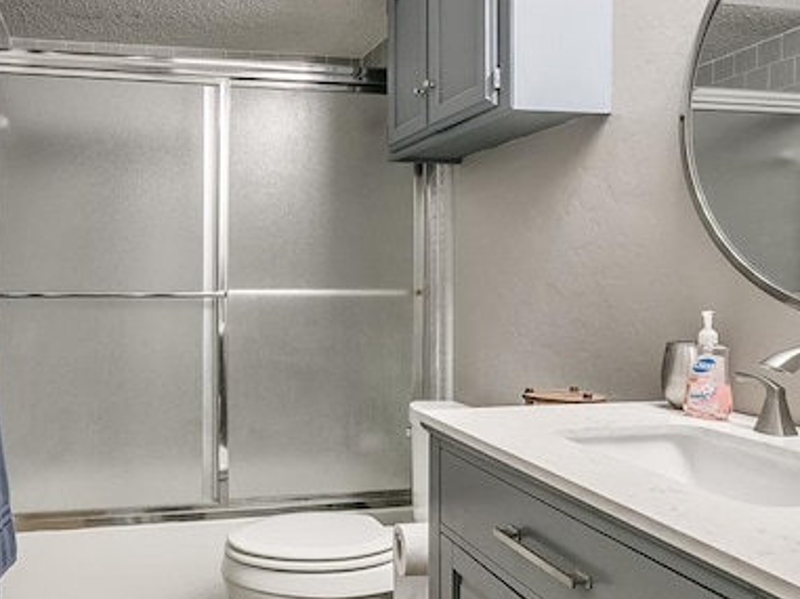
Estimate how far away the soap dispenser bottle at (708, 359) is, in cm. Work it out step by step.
Edge pixels: (712, 311), (698, 418)
Real span ≈ 18.2 cm
Span in the image = √((712 − 698)² + (418 − 311)²) = 108 px
Focal length ≈ 860 px
Distance = focal length × real span ÷ span in the image = 860 × 18.2 ÷ 108 = 144.9 cm
